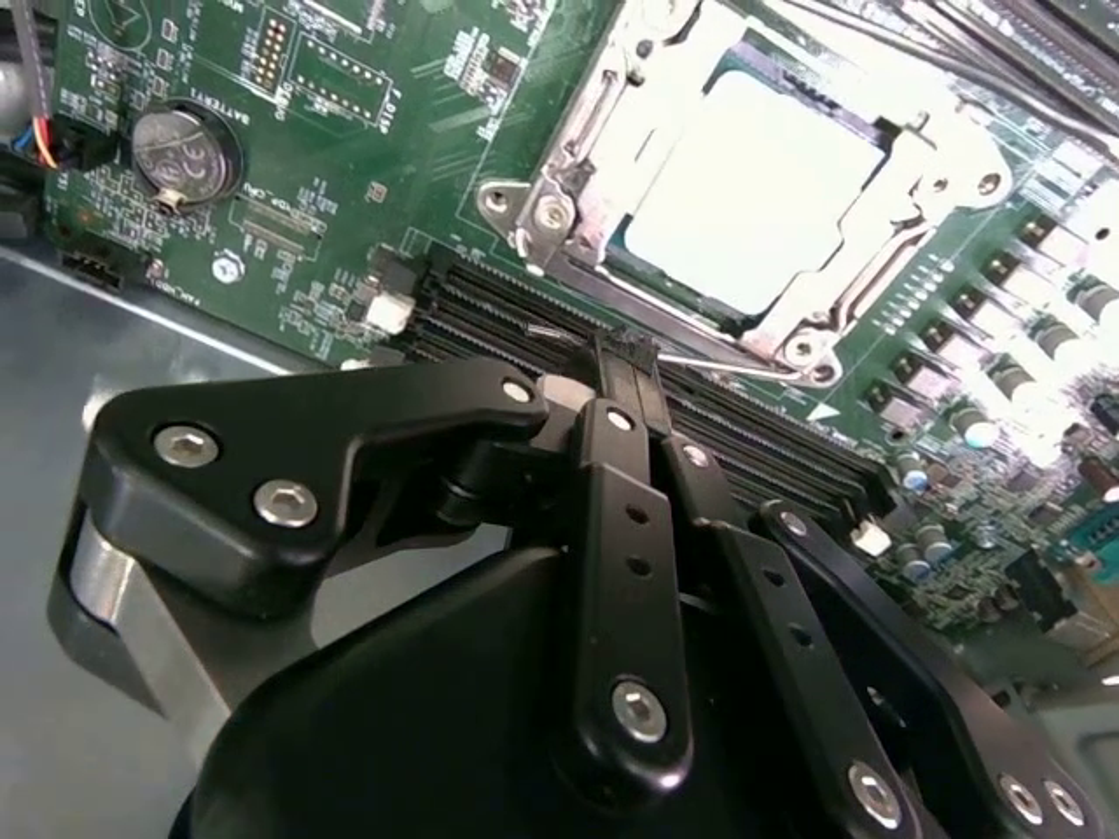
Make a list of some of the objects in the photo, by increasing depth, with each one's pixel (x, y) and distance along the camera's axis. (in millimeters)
- green motherboard: [359, 128]; 151 mm
- cylindrical capacitor: [1100, 303]; 161 mm
- cylindrical capacitor: [1063, 346]; 166 mm
- black RAM slot: [464, 308]; 171 mm
- cylindrical capacitor: [1021, 390]; 173 mm
- cylindrical capacitor: [978, 430]; 180 mm
- cylindrical capacitor: [1104, 479]; 187 mm
- cylindrical capacitor: [911, 471]; 190 mm
- cylindrical capacitor: [932, 540]; 205 mm
- cylindrical capacitor: [986, 535]; 209 mm
- cylindrical capacitor: [913, 567]; 210 mm
- cylindrical capacitor: [1006, 596]; 221 mm
- cylindrical capacitor: [986, 610]; 226 mm

